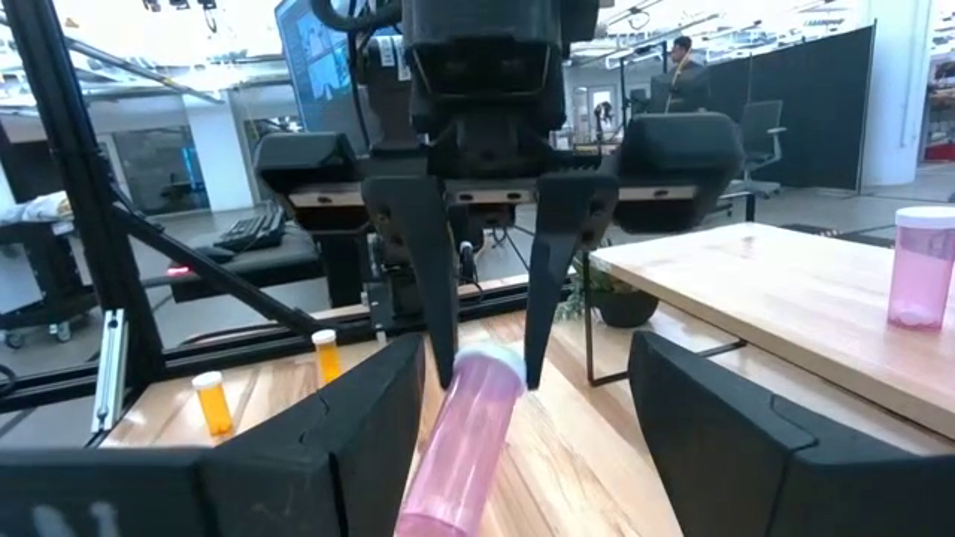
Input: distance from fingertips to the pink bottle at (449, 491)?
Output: My estimate: 2.0 inches.
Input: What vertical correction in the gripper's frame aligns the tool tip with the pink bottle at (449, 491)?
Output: Move the gripper 1.8 inches down.
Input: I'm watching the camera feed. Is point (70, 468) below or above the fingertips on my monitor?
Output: Point (70, 468) appears below the fingertips in the photo.
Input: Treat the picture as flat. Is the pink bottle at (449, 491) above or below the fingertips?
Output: In the picture, the pink bottle at (449, 491) is below the fingertips.
